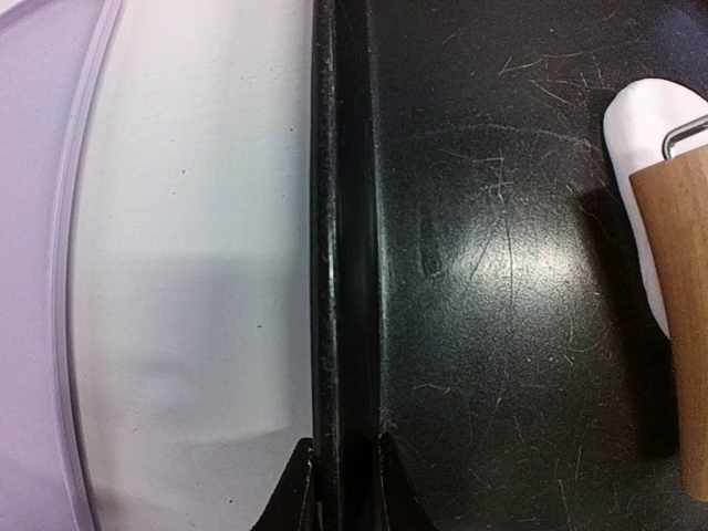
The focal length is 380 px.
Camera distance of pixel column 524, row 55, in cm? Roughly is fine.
Approx. 10 cm

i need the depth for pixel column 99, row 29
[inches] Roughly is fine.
Approx. 5 in

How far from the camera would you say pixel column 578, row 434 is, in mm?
Approx. 87 mm

